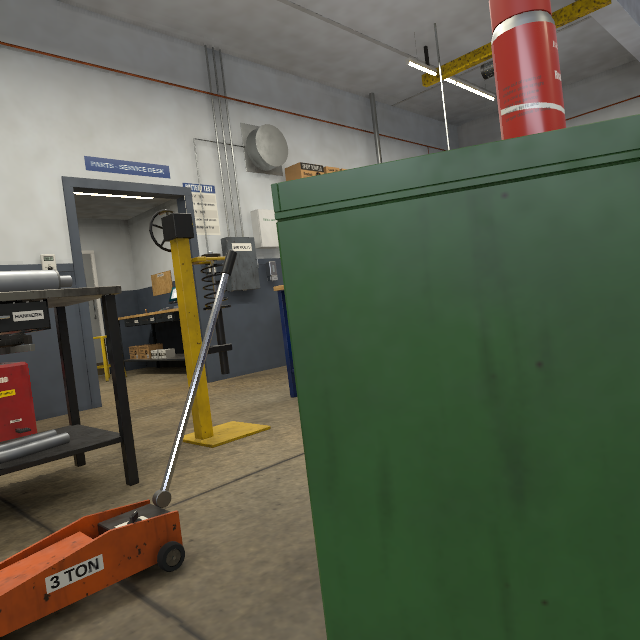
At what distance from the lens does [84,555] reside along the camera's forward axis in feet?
4.368

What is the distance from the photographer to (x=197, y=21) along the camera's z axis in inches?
216.52

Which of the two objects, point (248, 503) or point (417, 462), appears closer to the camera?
point (417, 462)

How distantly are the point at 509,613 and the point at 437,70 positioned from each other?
7042mm

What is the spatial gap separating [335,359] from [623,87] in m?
9.581

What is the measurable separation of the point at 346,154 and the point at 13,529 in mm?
6782

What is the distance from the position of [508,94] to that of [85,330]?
16.184 ft

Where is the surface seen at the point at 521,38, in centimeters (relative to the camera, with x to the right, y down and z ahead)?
(21.2, -29.7, 54.4)

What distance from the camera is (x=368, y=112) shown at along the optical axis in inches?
320.31

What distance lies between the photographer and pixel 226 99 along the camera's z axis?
6.138 m

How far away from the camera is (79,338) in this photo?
189.82 inches

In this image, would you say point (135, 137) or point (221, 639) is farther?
point (135, 137)

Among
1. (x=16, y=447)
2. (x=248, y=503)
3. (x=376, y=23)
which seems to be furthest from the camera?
(x=376, y=23)

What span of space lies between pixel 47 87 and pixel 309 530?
489.4 centimetres

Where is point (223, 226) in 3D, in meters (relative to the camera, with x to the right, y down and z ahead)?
(-1.131, -1.096, 6.049)

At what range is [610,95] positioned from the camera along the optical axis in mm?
8184

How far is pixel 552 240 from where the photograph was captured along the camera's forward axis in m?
0.499

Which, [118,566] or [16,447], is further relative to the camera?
[16,447]

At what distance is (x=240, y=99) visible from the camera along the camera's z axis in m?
6.352

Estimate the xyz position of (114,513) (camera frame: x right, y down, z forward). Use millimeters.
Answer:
(-625, 589, 1570)

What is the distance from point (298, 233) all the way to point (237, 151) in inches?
240.43

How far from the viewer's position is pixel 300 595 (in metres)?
1.268

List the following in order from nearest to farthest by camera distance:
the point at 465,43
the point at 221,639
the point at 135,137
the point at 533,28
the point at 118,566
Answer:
the point at 533,28 → the point at 221,639 → the point at 118,566 → the point at 135,137 → the point at 465,43
